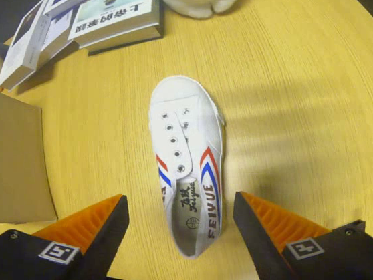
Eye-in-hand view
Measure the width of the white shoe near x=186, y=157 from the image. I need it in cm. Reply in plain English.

A grasp on the white shoe near x=186, y=157 requires a jaw opening of about 7.5 cm.

